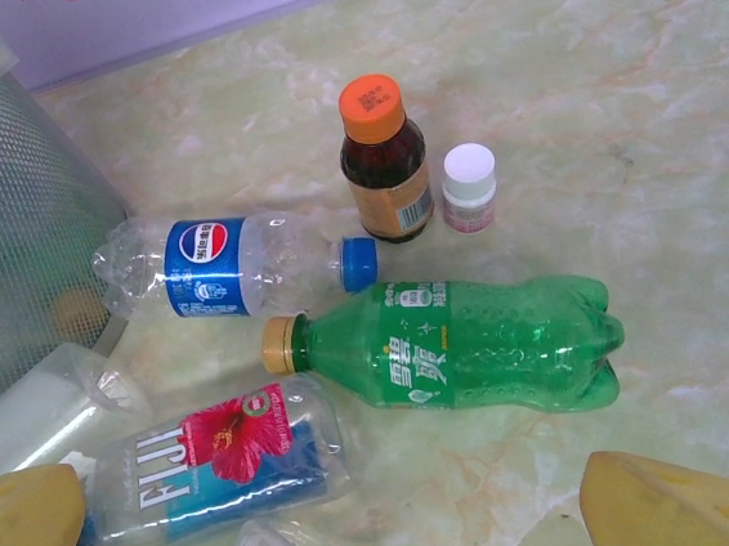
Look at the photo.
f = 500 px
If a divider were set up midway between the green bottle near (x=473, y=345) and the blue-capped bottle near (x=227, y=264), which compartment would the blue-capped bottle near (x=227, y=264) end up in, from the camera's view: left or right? left
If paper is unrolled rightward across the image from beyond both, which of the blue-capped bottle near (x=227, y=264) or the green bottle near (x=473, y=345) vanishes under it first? the blue-capped bottle
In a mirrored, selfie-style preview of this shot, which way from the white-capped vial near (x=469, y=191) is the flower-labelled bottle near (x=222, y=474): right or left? right
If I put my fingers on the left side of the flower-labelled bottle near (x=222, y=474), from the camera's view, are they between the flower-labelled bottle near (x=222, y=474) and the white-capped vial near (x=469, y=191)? no
